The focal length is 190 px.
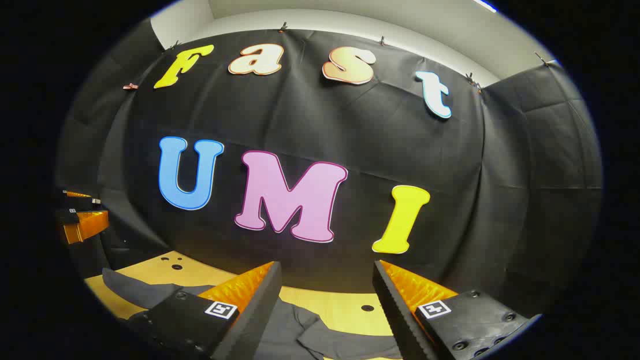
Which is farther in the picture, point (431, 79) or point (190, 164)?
point (431, 79)

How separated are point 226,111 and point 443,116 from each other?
918mm

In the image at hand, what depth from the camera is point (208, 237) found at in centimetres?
62.4

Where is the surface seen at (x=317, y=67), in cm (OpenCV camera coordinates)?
(-1.2, -54.0, 64.9)

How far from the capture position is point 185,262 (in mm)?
631

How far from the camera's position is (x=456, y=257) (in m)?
0.586

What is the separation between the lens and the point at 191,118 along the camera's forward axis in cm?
57.8

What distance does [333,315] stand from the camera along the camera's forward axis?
49.4cm

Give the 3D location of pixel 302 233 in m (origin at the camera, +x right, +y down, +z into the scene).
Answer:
(-0.061, 0.207, 0.612)

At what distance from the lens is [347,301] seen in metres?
0.600

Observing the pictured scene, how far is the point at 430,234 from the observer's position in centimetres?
62.2

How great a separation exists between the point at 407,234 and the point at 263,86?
86.9 centimetres

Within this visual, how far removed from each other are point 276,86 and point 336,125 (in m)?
0.313

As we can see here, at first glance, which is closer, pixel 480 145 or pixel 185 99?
pixel 185 99

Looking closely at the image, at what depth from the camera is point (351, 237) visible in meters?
0.620

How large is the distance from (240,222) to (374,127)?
0.619m
